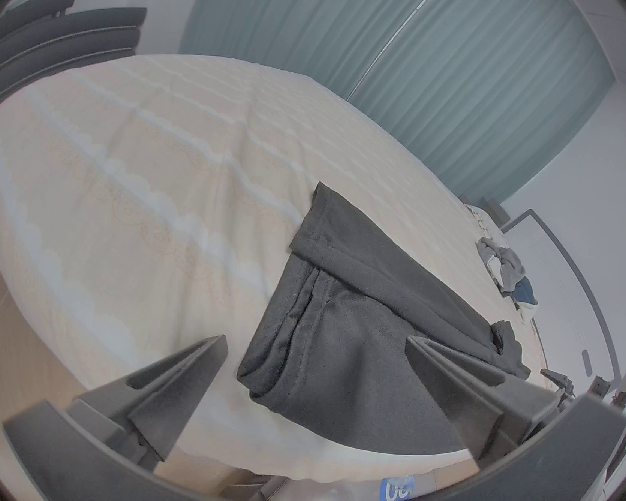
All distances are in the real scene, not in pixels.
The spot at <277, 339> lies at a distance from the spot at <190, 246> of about 3.0 in.
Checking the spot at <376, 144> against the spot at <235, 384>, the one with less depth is the spot at <235, 384>.
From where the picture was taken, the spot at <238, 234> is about 5.1 in away.
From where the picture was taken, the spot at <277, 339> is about 4.1 in away.
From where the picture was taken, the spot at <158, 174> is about 4.6 in away.
